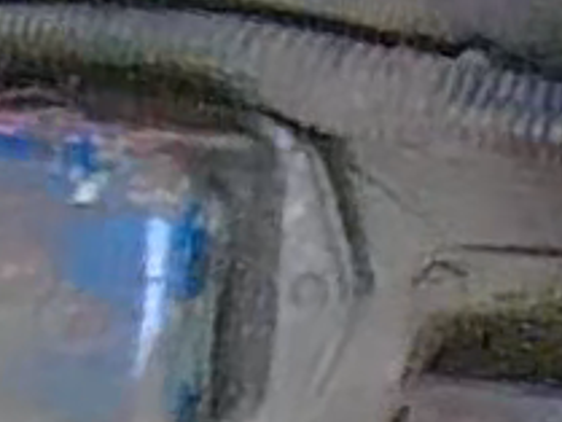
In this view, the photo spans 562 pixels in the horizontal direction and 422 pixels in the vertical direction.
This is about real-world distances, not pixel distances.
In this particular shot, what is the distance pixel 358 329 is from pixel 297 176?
39mm

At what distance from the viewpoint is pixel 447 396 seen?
0.271 m

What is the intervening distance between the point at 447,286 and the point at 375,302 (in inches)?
0.59

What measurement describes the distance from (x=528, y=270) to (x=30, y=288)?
0.327ft

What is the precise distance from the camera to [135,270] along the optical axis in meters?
0.237

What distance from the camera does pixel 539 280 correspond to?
29.0 centimetres

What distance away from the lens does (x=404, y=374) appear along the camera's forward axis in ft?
0.979

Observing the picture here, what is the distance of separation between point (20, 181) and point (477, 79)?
8.5 centimetres

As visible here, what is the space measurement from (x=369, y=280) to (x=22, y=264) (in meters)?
0.080

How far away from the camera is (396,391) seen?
0.981ft

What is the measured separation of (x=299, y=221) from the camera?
27.6 cm

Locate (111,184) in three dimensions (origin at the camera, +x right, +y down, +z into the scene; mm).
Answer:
(-26, -4, 237)

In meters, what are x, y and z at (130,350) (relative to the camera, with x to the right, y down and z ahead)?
(-0.023, 0.022, 0.238)

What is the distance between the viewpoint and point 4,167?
24.3cm

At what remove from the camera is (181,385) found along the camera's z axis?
240 mm

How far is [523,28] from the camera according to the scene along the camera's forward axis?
0.939ft

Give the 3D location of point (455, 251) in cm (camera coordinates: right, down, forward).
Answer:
(3.4, 0.8, 29.5)

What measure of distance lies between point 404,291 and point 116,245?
7.8 cm
